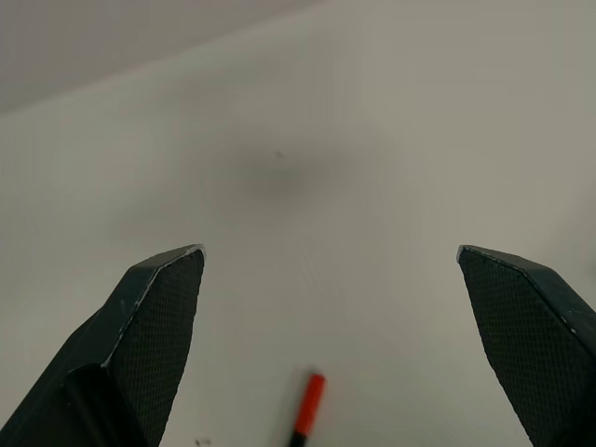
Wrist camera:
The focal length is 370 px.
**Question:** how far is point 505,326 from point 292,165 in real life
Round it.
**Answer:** Approximately 20 cm.

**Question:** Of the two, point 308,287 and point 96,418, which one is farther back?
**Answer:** That's point 308,287.

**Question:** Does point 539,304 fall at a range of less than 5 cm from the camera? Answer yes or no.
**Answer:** no

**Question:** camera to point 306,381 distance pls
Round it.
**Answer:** Roughly 22 cm.

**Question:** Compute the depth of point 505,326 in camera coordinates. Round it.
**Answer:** I'd estimate 8 cm.

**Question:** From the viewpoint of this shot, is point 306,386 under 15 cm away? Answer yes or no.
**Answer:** no

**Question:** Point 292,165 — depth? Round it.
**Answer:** 26 cm.

